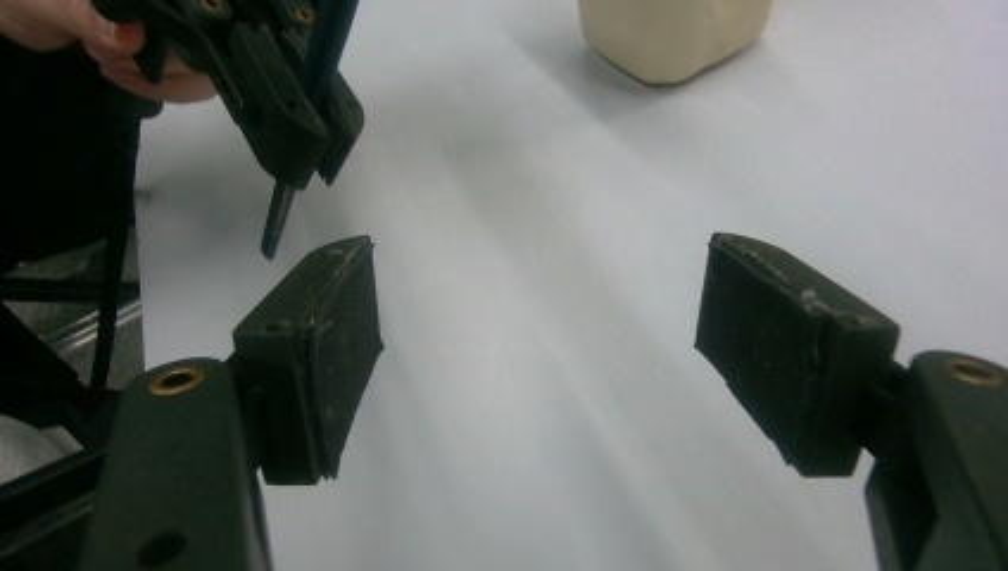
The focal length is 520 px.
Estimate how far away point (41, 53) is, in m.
0.192
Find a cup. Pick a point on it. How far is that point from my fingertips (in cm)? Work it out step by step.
Where the fingertips would meet: at (544, 315), depth ≈ 11.2 cm
Cup: at (673, 36), depth ≈ 24.7 cm
Forward = object depth - fingertip depth = 24.7 - 11.2 = 13.5 cm
Right of the fingertips ≈ 7.3 cm
Down from the fingertips ≈ -12.5 cm
Distance = sqrt(forward^2 + right^2 + down^2) = sqrt(13.5^2 + 7.3^2 + (-12.5)^2) = 19.8 cm
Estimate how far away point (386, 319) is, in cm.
22.5
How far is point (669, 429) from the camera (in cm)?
17.4
